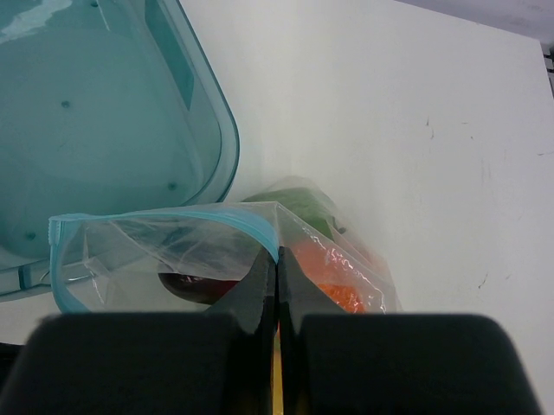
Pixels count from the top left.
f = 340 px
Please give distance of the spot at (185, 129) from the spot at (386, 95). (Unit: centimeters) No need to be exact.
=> 26 centimeters
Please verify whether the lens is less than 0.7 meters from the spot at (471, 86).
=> yes
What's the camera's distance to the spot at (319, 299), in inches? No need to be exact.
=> 3 inches
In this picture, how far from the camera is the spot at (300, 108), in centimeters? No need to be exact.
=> 40 centimeters
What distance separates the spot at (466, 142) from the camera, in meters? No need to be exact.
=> 0.44 meters
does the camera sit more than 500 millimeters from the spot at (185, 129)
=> no
